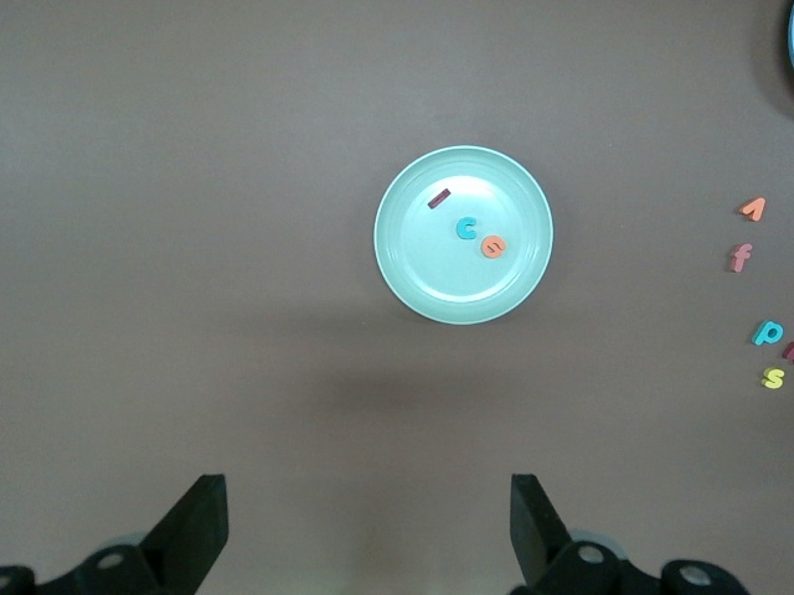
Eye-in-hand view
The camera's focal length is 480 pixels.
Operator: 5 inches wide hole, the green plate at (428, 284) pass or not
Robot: No.
